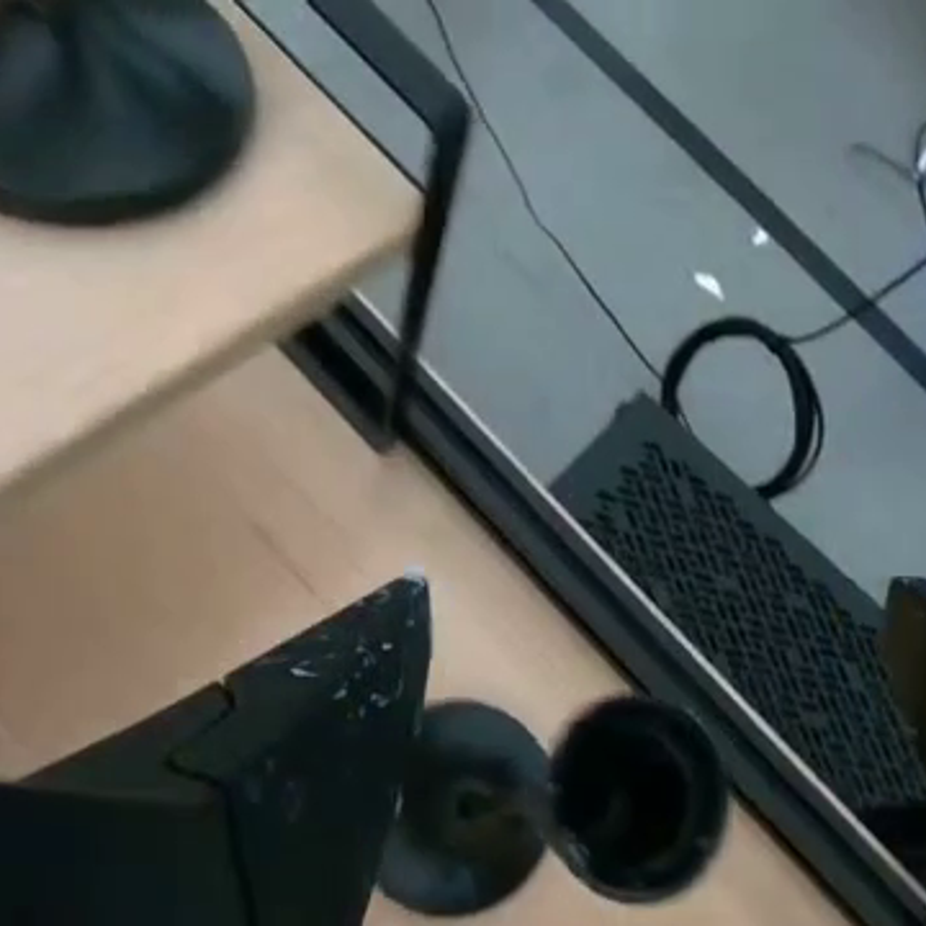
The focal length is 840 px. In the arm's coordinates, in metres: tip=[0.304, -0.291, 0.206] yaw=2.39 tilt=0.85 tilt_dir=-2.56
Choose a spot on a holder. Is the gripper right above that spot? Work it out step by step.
Holder: at (515, 798)
Where the gripper would land: (456, 773)
Error right in the image: about 0.020 m
Error up in the image: about -0.008 m
Image right, in the arm's axes = (cos(yaw), sin(yaw)) = (cos(2.39), sin(2.39)) = (-0.731, 0.683)
Image up, in the arm's axes = (-sin(yaw), cos(yaw)) = (-0.683, -0.731)
Move = error right * image right + error up * image up = 0.020 * (-0.731, 0.683) + (-0.008) * (-0.683, -0.731) = (-0.009, 0.020) m
Goal = tip + move = (0.304, -0.291) + (-0.009, 0.020) = (0.295, -0.271) m
Length of the move = sqrt((-0.009)^2 + 0.020^2) = 0.022 m
Lined up (within 0.02 m)? 0.022 >= 0.02, so no
